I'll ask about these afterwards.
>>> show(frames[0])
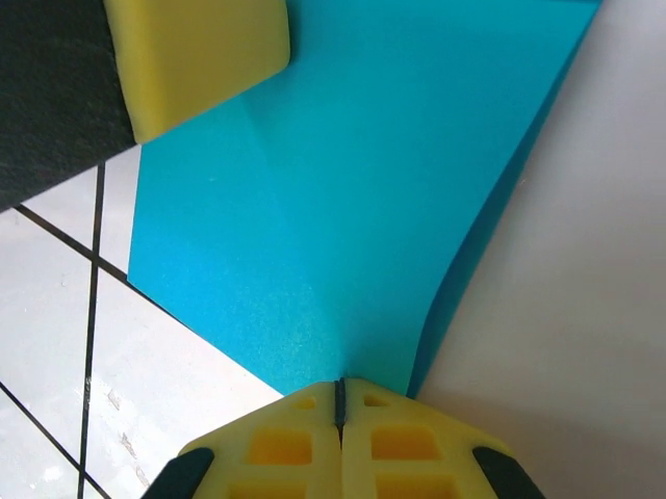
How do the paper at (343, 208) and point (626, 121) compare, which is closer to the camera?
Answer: Point (626, 121)
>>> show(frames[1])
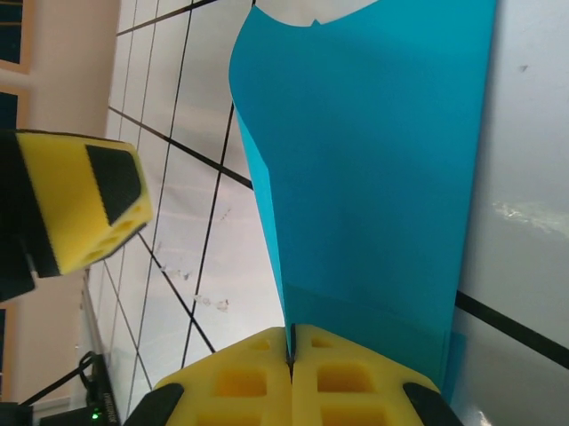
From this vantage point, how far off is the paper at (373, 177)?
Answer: Around 11.0 centimetres
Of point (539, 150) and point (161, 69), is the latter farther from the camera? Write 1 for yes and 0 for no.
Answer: 1
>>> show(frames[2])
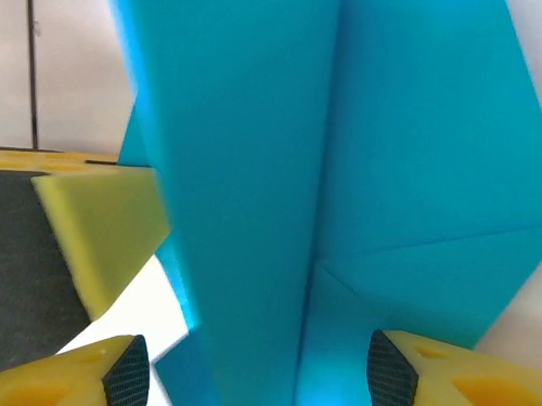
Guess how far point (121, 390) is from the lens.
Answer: Around 7.7 centimetres
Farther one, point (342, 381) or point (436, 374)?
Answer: Point (342, 381)
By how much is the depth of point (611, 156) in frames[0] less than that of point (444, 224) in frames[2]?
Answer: 3.0 centimetres
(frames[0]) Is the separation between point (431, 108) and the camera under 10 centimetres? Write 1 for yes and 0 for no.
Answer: 1
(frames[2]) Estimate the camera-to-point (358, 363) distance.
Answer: Around 10.5 centimetres
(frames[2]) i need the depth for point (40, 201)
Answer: Around 8.5 centimetres
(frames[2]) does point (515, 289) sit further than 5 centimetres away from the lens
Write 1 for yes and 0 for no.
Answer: 1
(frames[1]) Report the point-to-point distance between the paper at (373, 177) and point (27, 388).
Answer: Around 82.0 centimetres
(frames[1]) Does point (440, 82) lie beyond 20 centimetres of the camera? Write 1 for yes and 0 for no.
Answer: 0
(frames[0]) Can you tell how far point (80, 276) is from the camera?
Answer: Around 14.5 centimetres
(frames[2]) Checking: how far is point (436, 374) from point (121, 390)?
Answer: Around 5.5 centimetres
